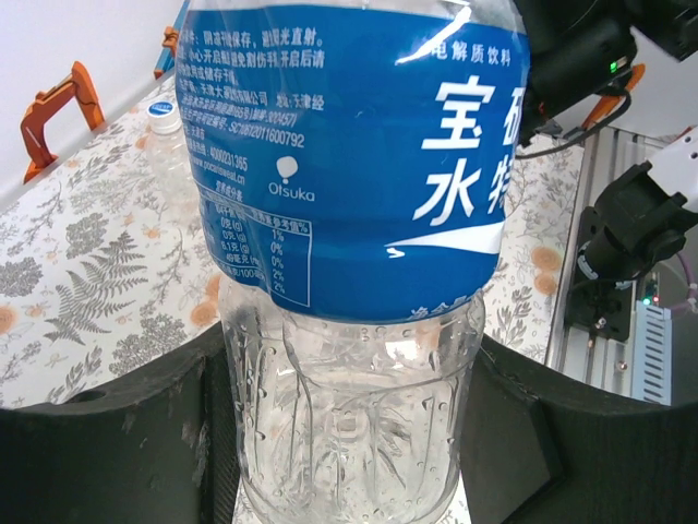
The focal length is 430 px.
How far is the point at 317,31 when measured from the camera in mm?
53

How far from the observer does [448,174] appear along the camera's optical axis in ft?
0.205

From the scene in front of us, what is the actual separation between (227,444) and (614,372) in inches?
19.23

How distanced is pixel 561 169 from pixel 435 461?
0.656 metres

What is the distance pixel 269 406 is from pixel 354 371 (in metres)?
0.026

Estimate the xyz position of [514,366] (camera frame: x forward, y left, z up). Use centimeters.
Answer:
(9.1, -3.6, -2.2)

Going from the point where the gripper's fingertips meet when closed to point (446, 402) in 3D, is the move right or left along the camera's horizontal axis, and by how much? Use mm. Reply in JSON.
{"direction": "right", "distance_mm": 22}

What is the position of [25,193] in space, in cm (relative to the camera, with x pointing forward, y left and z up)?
(58.4, 44.1, 9.5)

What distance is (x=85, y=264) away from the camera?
52.2 cm

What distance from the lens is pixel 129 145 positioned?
25.51 inches

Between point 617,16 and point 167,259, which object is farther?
point 167,259

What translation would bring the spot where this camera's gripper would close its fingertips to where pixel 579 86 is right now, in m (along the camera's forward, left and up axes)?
(0.090, -0.132, 0.118)

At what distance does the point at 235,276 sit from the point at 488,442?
65 millimetres

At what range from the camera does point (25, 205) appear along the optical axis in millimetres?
572

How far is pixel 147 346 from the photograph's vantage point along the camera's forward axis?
46.5 cm

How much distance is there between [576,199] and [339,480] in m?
0.635

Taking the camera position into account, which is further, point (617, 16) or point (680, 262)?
point (680, 262)

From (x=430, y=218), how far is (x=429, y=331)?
1.11 inches

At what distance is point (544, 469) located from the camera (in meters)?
0.065

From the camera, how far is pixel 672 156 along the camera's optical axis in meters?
0.407

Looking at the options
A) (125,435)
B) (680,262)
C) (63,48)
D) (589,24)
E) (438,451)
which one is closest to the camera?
(125,435)

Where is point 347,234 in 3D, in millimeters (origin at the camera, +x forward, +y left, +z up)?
(64, 0, 4)

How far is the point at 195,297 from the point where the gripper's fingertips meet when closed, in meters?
0.394

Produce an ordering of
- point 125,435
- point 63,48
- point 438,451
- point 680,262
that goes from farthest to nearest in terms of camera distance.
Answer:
point 63,48
point 680,262
point 438,451
point 125,435

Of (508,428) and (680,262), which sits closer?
(508,428)

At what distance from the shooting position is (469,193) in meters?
0.066

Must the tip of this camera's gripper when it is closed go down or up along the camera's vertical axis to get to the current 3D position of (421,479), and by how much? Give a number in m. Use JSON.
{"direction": "down", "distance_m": 0.036}
